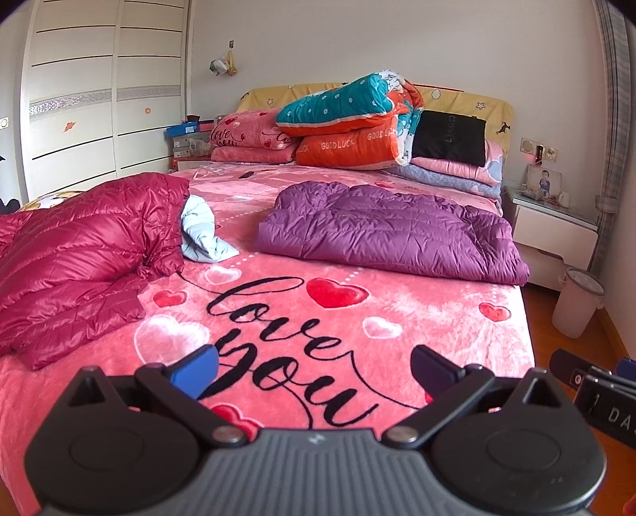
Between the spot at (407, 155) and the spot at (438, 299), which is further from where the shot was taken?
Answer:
spot at (407, 155)
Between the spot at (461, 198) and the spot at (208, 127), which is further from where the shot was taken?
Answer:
spot at (208, 127)
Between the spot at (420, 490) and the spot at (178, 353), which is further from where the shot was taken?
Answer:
spot at (178, 353)
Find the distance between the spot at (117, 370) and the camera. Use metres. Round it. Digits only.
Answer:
0.24
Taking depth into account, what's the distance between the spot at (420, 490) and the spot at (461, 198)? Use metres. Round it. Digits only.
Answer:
1.23
